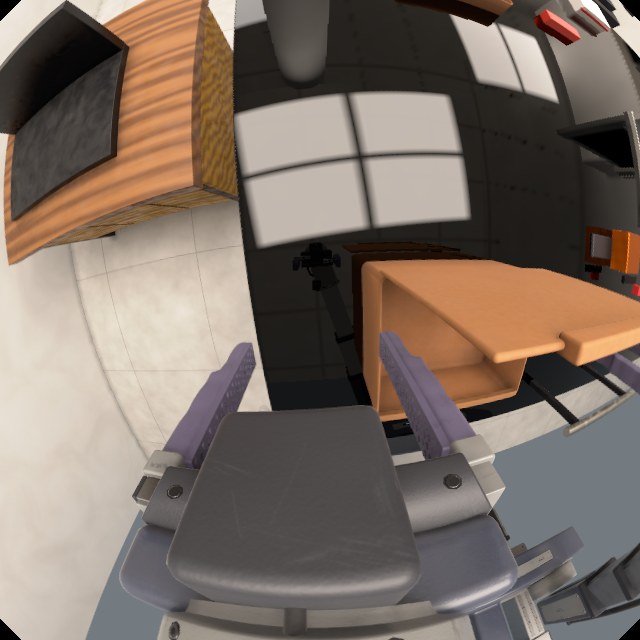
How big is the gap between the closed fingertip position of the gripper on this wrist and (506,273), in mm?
196

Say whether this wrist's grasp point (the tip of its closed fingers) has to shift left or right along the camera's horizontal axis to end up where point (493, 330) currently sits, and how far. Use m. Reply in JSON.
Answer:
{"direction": "right", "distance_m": 0.073}

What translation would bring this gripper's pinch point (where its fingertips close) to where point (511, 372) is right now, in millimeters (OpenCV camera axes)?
(286, 59, 146)

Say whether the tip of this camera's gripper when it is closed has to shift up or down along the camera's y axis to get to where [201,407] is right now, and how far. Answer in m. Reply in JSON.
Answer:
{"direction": "down", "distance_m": 0.018}

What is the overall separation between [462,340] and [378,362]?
0.201m

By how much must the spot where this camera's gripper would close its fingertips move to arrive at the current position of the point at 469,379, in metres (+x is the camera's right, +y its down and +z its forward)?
(0.235, 0.074, 0.190)

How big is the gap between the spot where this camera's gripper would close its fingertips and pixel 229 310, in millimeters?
1089

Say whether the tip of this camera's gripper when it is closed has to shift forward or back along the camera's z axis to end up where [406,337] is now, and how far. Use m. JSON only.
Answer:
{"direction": "forward", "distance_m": 0.215}

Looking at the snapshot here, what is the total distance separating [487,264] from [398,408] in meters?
0.227

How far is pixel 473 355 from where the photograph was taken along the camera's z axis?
0.396 metres

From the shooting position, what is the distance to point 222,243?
106.9cm

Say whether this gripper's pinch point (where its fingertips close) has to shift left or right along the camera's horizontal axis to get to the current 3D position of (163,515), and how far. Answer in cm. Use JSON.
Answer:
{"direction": "left", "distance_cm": 3.4}

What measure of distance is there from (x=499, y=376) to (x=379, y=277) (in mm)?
275

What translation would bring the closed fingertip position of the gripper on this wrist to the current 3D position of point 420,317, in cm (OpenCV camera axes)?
(15.1, -2.2, 20.4)

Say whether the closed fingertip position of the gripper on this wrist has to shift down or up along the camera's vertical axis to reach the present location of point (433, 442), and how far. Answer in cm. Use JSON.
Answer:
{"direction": "down", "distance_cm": 2.3}

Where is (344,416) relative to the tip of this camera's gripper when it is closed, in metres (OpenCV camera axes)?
(0.007, -0.001, -0.122)

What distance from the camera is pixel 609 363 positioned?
0.470ft

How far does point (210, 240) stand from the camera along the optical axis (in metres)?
1.063

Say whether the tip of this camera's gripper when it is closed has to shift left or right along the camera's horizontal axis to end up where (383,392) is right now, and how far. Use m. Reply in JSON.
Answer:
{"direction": "right", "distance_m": 0.093}

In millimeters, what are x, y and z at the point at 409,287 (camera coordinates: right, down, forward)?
(59, -21, 167)
